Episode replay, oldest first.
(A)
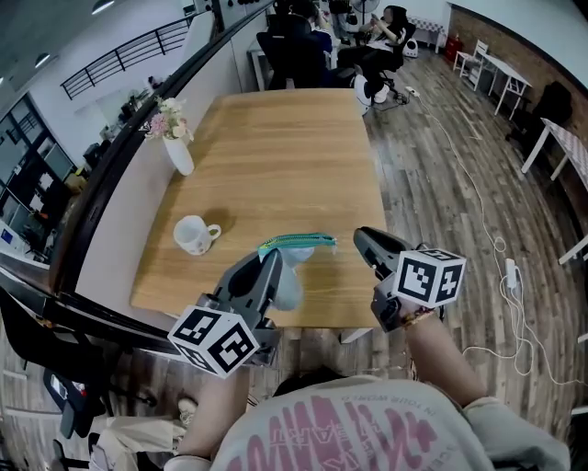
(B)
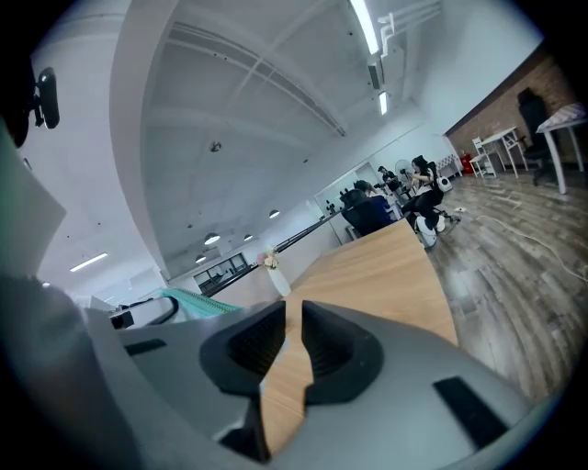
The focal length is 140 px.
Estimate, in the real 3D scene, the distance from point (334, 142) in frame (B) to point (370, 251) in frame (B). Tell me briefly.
Just about 5.46 m.

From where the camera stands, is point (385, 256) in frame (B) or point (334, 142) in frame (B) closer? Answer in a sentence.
It looks like point (385, 256) in frame (B) is nearer.

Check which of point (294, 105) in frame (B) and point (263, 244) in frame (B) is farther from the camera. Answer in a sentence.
It would be point (263, 244) in frame (B).

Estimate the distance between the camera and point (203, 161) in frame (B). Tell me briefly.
Depth: 2.72 m.

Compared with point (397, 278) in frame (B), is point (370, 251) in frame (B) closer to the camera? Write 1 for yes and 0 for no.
0

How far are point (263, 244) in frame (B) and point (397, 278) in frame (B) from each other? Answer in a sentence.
The distance is about 5.50 m.

